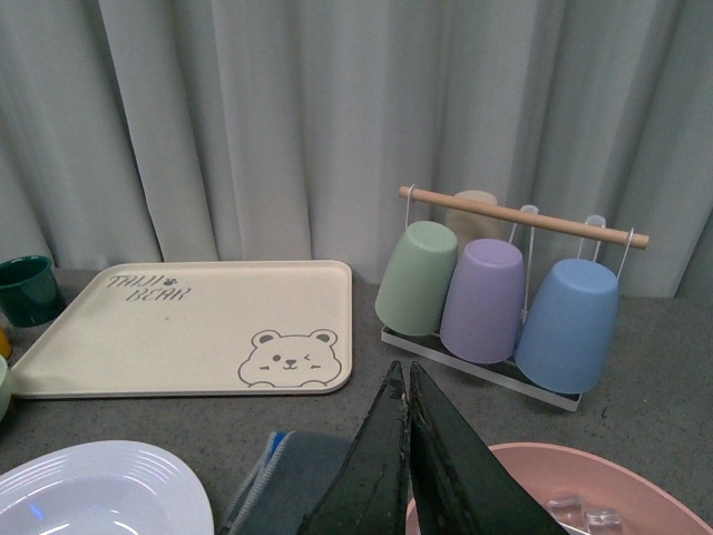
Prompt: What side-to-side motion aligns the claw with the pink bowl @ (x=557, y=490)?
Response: 12.9cm to the right

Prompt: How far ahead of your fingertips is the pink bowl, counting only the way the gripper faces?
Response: 11.0cm

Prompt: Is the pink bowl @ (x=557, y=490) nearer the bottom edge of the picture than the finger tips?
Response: yes

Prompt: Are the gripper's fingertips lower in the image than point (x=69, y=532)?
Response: no

